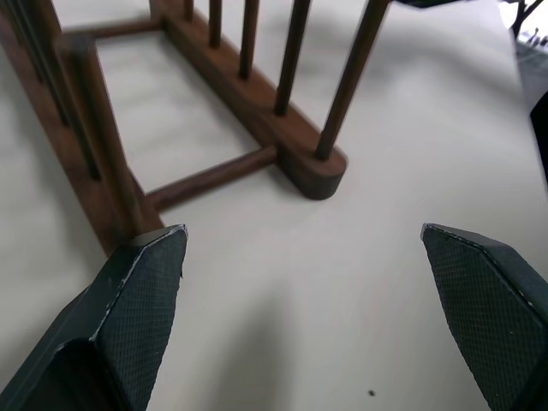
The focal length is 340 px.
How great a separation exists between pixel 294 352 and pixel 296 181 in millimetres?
88

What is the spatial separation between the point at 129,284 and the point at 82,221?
0.343ft

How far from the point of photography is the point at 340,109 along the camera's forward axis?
0.154m

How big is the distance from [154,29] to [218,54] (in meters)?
0.071

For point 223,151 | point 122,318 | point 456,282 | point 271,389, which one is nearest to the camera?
point 122,318

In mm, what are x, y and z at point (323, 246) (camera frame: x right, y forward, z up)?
(24, 164, -19)

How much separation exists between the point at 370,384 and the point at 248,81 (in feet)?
0.566

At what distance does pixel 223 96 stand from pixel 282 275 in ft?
0.416

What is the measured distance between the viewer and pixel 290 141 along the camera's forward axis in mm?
180

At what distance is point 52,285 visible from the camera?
0.433 feet

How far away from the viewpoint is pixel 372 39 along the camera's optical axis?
0.434 ft

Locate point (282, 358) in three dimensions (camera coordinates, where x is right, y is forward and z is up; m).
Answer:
(0.003, 0.128, -0.057)

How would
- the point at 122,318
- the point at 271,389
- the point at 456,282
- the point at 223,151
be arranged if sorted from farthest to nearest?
the point at 223,151 → the point at 271,389 → the point at 456,282 → the point at 122,318

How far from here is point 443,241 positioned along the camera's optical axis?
9.1 centimetres

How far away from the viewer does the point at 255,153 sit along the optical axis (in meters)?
0.185

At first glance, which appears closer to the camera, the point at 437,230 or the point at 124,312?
the point at 124,312

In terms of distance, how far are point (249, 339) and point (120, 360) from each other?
0.076m

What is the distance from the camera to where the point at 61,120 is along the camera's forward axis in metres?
0.165

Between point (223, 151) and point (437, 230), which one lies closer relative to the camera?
point (437, 230)

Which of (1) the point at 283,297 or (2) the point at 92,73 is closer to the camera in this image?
(2) the point at 92,73

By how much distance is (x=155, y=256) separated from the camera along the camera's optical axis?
0.078 metres

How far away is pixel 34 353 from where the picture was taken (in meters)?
0.054

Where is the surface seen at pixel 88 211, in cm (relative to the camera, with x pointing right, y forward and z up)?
(-7.5, 13.7, -0.2)
